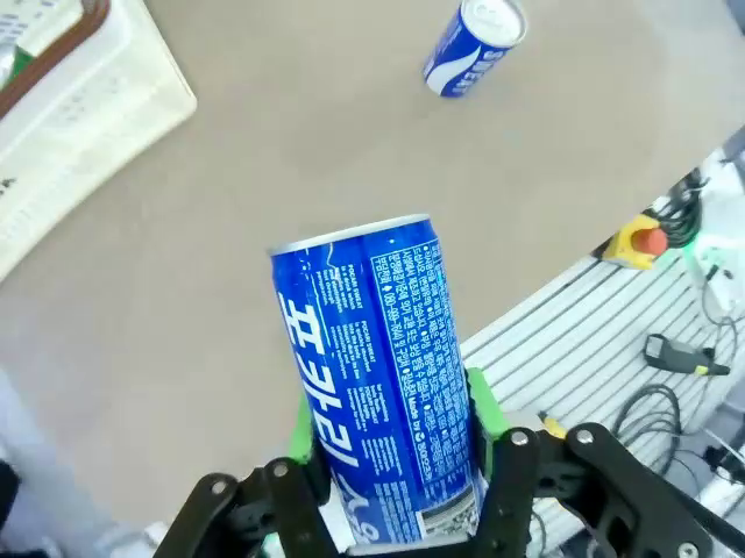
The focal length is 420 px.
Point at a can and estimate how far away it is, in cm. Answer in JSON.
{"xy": [363, 295], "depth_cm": 10.8}
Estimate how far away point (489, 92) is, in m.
0.388
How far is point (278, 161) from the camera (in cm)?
37.6
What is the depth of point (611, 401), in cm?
60.7
